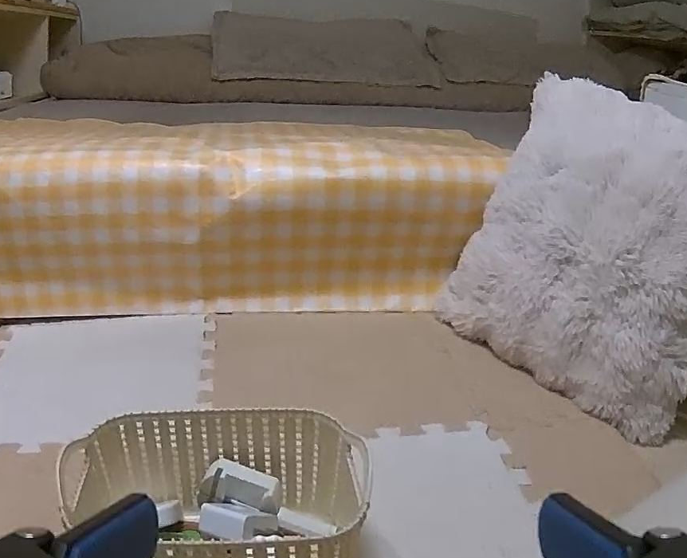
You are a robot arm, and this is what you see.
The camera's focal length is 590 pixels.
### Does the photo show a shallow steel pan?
no

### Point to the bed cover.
x=181, y=222

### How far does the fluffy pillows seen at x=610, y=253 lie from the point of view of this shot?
~58.5 cm

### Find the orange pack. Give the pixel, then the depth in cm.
I can't spot any orange pack.

